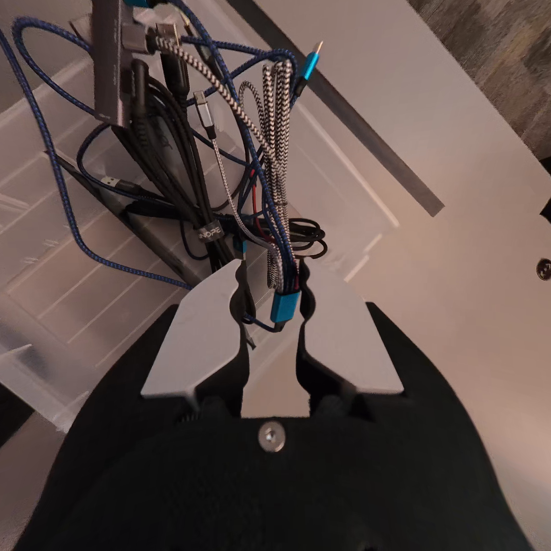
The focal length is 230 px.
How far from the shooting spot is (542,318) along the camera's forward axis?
13.76 inches

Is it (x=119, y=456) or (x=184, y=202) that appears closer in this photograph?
(x=119, y=456)

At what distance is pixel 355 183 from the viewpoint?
0.171m

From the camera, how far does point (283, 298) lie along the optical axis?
13.9 centimetres

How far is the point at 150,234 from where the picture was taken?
234 millimetres

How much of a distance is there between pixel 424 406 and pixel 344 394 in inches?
0.77

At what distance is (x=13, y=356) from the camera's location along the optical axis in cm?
18.0

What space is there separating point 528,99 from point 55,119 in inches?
79.04

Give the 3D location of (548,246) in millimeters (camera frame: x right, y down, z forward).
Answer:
(405, -43, 343)

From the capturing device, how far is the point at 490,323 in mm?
326

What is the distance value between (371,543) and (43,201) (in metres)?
0.260

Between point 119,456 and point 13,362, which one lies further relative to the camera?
point 13,362

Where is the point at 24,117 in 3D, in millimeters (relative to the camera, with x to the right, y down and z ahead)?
(-144, -91, 133)

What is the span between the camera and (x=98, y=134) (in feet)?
0.543

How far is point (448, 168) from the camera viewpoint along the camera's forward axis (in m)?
0.302

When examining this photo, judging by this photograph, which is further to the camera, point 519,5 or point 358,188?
point 519,5

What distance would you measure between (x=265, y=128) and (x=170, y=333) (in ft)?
0.399
